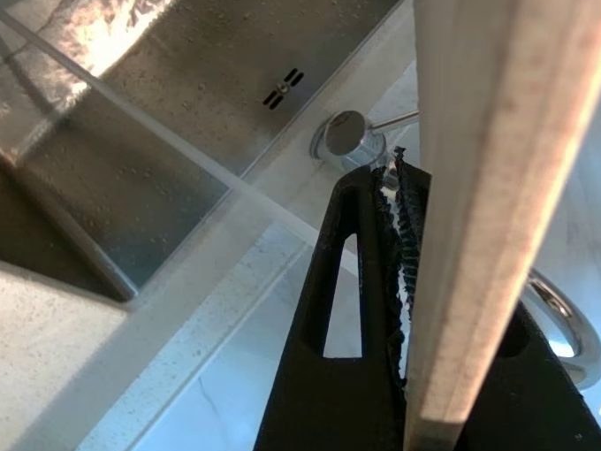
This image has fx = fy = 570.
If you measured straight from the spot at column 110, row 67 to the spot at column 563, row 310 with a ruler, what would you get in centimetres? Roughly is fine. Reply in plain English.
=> Roughly 49 cm in a straight line.
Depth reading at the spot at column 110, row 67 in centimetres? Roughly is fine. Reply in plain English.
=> 60 cm or so.
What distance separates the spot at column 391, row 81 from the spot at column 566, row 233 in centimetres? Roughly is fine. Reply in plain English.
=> 24 cm
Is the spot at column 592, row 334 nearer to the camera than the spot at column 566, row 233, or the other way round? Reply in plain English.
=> It looks like the spot at column 592, row 334 is nearer.
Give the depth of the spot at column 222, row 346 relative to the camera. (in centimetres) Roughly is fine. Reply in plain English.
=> It's about 60 cm away.
